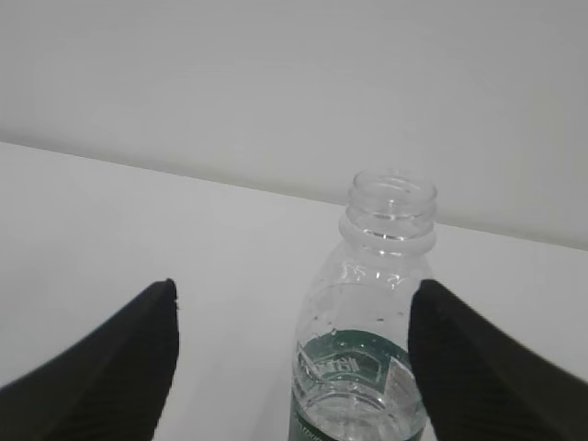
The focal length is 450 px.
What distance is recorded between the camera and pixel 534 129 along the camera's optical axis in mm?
406

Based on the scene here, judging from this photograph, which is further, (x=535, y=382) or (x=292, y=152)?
(x=292, y=152)

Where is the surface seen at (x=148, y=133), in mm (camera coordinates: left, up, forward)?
(170, 81, 519)

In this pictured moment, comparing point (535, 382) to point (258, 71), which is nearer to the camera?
point (535, 382)

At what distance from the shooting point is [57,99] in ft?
1.728

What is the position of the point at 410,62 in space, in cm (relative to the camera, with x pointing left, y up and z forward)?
(-10.1, 12.6, 40.3)

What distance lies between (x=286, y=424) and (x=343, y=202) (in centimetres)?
27.6

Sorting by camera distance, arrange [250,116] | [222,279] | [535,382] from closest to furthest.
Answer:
[535,382] → [222,279] → [250,116]

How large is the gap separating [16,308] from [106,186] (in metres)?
0.187

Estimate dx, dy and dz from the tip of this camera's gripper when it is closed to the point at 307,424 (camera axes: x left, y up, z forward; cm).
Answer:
(-0.6, -6.1, 5.7)

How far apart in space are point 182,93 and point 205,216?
136 mm

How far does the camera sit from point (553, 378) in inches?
2.92

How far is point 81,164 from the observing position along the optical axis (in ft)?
1.754

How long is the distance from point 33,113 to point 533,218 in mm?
572

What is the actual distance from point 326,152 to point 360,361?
319 mm

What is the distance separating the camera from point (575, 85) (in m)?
0.378

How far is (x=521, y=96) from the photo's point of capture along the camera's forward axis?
394 mm

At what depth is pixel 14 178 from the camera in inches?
19.52

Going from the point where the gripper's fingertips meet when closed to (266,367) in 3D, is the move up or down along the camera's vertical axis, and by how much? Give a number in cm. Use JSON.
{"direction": "down", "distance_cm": 8.2}

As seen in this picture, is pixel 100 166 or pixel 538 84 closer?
pixel 538 84

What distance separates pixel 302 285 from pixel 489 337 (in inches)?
11.24

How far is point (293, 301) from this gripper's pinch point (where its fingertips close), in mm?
235

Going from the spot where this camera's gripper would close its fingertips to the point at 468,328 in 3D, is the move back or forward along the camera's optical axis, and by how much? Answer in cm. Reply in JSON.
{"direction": "back", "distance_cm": 3.0}

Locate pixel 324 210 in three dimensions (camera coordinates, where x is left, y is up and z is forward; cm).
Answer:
(-3.0, -0.7, 47.2)

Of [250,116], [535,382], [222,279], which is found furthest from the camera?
[250,116]

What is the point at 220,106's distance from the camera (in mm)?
476

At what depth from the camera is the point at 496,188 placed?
1.459 feet
